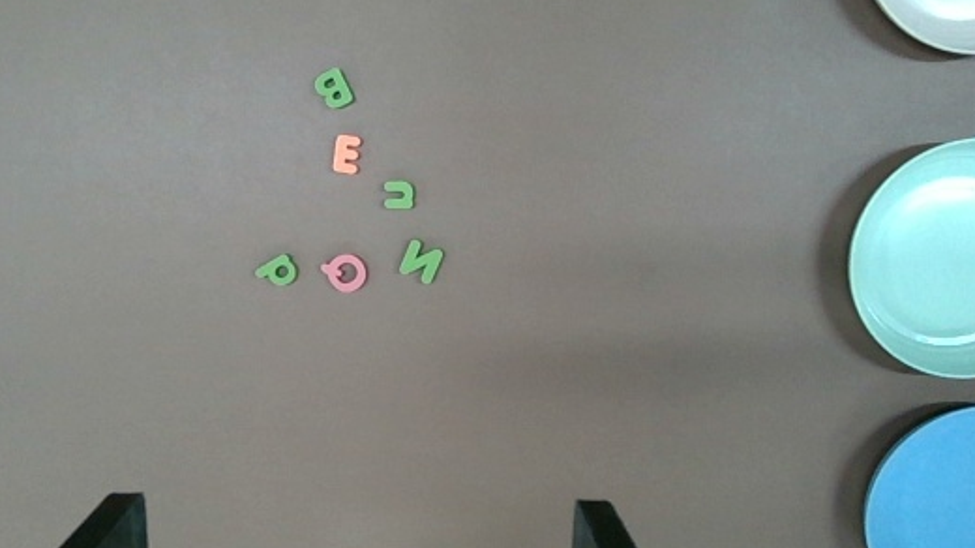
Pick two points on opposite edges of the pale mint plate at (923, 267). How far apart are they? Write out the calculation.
Physical span ~ 18.2 cm
Edges: (925, 152), (925, 372)
Span in the image = 372 - 152 = 220 px
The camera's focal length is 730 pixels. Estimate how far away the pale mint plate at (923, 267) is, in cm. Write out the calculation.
Distance = focal length * physical span / span in the image = 730 * 18.2 / 220 = 60.4 cm
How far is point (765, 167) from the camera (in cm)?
61.1
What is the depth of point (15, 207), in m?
0.636
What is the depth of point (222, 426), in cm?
65.2
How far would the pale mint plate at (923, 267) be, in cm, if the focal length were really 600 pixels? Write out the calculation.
Distance = focal length * physical span / span in the image = 600 * 18.2 / 220 = 49.6 cm
